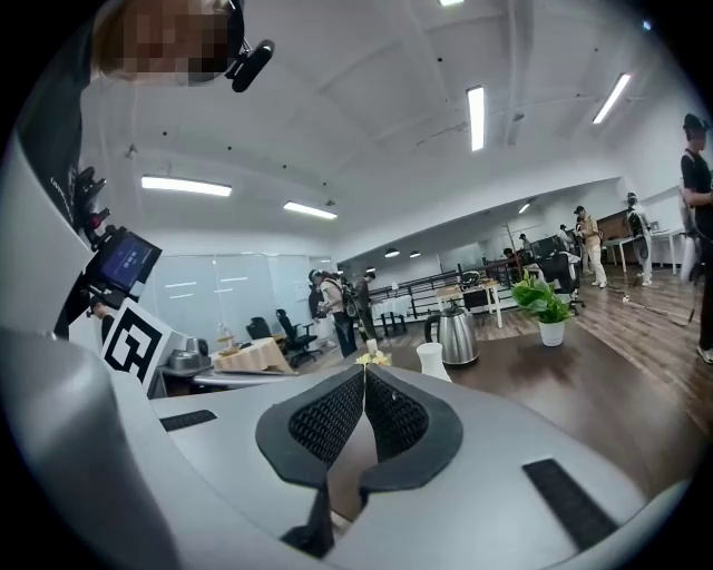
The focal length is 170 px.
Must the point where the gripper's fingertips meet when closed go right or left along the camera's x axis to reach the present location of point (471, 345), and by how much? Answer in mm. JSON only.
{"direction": "right", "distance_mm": 408}

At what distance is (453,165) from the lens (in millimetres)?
2850

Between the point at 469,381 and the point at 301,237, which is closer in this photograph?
the point at 469,381

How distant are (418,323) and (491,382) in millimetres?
3629

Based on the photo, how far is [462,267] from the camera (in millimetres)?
4166

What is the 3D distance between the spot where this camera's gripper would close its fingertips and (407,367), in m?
0.665

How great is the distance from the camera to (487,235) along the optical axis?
370.8cm

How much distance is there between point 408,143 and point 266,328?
428.1cm

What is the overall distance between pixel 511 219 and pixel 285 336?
5.859 m

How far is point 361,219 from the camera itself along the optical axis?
425.3 centimetres

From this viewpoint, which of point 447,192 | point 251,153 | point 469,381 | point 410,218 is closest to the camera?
point 469,381

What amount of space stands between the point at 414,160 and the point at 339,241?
2860 millimetres

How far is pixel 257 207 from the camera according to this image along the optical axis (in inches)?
127.31

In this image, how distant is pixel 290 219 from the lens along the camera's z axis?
12.723 ft

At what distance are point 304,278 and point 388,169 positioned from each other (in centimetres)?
323.8

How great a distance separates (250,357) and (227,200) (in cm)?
316.2

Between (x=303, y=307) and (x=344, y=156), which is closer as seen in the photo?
(x=344, y=156)

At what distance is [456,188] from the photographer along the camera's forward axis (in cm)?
301.5

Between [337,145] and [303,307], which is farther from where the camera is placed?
[303,307]

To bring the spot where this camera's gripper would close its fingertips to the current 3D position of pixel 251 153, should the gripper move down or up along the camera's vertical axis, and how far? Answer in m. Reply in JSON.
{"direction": "up", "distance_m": 2.231}

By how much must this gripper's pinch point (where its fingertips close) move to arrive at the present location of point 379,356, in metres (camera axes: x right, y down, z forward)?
(0.065, 0.232, 0.532)

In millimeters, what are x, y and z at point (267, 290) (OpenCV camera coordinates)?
(-2011, 101, 3220)

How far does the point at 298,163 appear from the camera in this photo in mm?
2627

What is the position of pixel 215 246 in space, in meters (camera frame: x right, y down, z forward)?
(-2.826, -0.733, 2.542)

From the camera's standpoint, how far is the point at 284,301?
3.446m

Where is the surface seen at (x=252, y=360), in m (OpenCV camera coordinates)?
(-1.320, 0.882, 1.670)

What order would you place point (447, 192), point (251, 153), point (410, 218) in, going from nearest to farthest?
point (251, 153) < point (447, 192) < point (410, 218)
